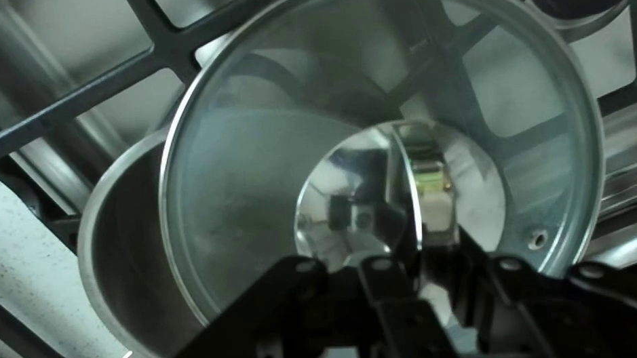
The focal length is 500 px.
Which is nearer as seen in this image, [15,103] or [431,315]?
[431,315]

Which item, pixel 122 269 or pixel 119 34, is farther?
pixel 119 34

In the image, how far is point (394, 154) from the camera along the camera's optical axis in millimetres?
168

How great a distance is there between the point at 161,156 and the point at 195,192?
0.065ft

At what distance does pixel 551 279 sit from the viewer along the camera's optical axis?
12.2 cm

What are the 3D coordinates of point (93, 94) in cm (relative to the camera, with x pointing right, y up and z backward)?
(-12.5, 4.7, -28.4)

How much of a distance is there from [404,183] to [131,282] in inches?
5.83

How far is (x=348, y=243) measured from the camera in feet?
0.60

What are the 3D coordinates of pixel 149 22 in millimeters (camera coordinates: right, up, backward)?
(-88, 82, -265)

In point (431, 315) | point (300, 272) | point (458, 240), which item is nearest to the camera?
point (431, 315)

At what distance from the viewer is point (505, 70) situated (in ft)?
0.62

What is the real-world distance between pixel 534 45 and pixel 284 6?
0.09 metres

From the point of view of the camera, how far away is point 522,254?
21.0cm

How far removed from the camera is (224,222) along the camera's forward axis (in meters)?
0.20

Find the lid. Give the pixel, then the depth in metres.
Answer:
(343,97), 0.190 metres

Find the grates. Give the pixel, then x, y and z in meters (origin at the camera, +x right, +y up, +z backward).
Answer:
(166, 43), at (-0.081, 0.072, -0.271)

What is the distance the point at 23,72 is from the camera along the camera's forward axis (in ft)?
1.09

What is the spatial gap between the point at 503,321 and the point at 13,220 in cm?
37.4

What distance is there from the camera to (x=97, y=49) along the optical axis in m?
0.34
